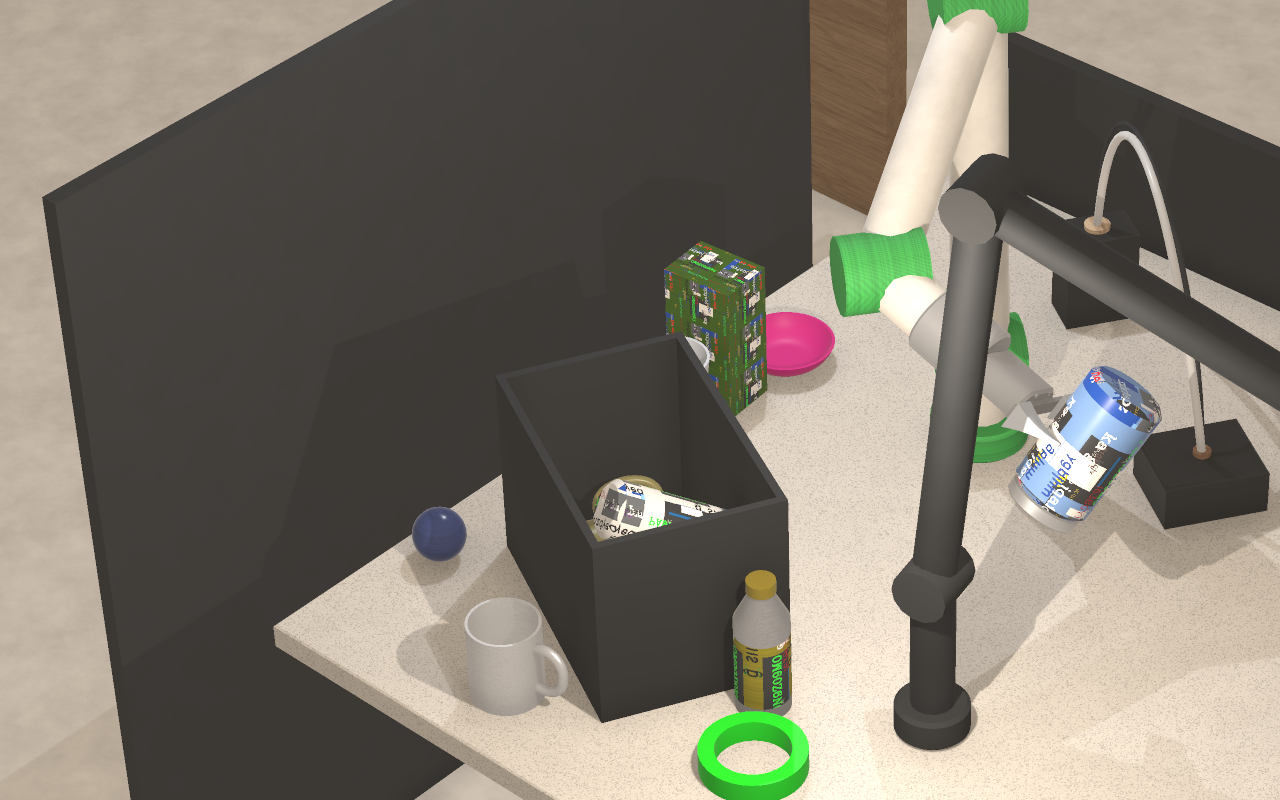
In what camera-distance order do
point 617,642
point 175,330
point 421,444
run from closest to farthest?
point 617,642
point 175,330
point 421,444

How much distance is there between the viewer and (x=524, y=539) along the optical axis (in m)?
4.21

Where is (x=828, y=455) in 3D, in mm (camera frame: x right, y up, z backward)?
(201, -59, -4398)

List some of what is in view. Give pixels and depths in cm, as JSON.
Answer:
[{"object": "ball", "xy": [439, 534], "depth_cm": 424.0}, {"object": "bowl", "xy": [796, 343], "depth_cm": 455.4}]

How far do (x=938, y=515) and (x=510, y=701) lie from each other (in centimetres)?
49.7

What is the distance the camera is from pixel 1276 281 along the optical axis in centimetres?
456.0

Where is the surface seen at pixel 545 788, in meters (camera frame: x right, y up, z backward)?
(-0.091, -0.375, -3.993)

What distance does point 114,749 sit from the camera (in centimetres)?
505.4

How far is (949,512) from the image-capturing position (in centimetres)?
384.9

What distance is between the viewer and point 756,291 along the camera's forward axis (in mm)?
4400

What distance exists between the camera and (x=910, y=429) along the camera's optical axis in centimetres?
443.0

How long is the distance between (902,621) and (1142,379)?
486 mm

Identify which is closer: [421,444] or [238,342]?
[238,342]

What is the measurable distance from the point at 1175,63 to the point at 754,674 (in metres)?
2.42

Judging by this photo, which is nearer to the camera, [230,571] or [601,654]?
[601,654]

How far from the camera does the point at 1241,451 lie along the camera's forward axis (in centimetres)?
429.3

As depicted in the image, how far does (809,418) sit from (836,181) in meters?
1.52

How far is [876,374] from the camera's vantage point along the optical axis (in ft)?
14.80
